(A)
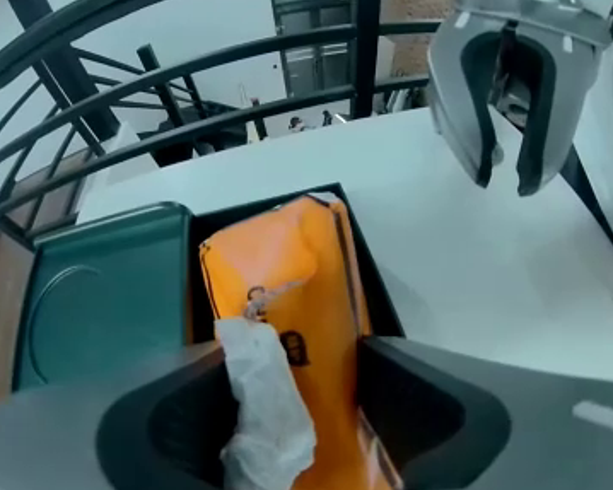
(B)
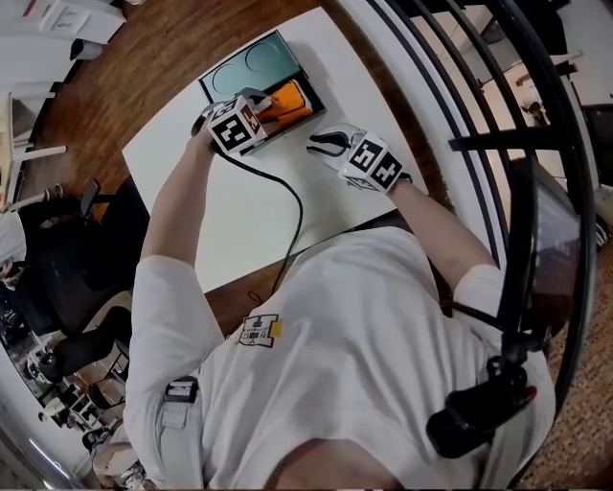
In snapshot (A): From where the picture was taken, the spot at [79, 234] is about 6.4 inches away.
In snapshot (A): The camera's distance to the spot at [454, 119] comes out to 4.7 inches.
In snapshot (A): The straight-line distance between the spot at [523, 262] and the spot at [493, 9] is 9.0 inches.
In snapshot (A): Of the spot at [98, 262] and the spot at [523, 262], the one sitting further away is the spot at [523, 262].
